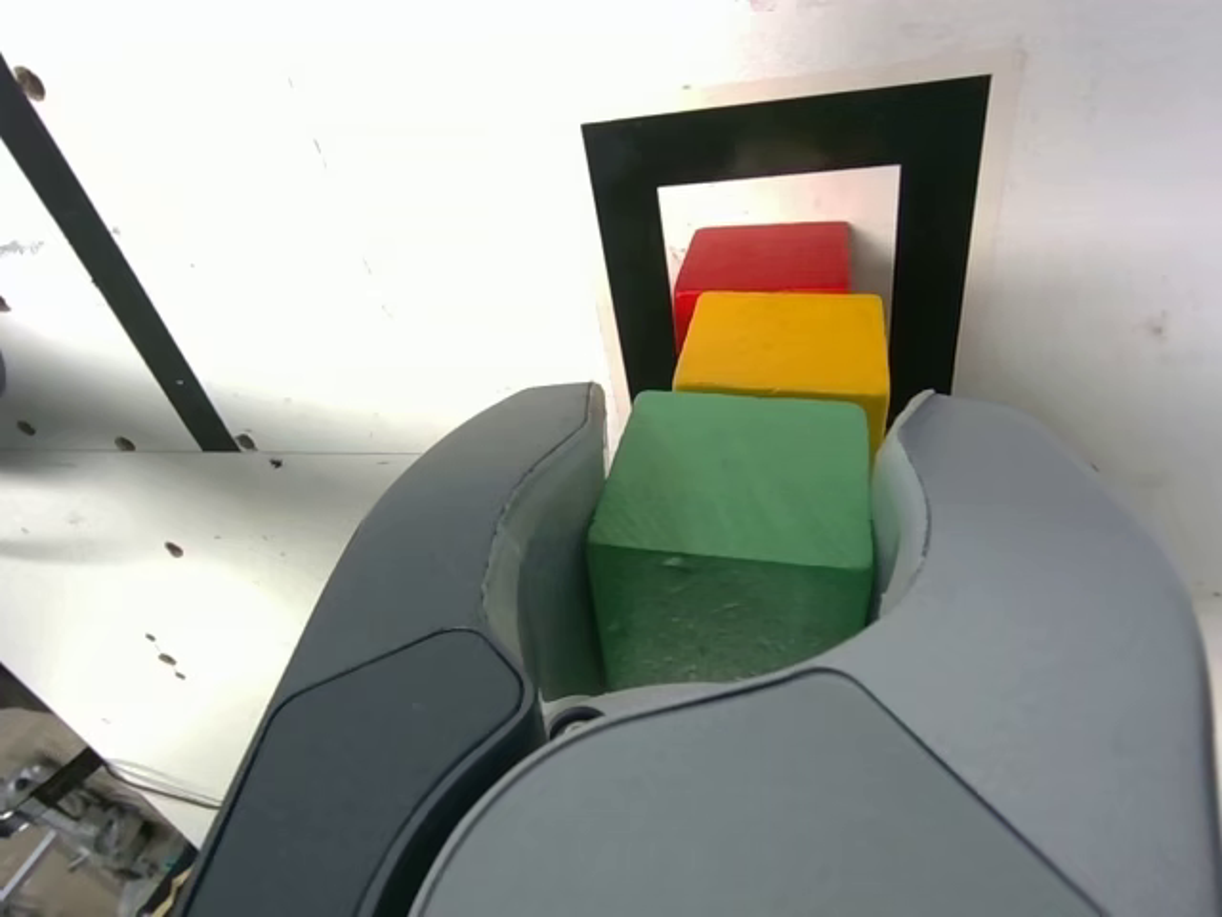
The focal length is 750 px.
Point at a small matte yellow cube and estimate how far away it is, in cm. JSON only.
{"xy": [787, 344], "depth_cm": 15.0}
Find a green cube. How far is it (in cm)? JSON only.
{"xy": [728, 549], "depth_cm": 9.9}
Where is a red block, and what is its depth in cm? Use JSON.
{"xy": [787, 256], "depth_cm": 18.2}
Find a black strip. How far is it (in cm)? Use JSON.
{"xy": [48, 172], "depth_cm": 24.0}
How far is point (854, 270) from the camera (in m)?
0.202
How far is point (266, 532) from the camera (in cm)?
33.7
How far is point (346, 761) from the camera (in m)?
0.065
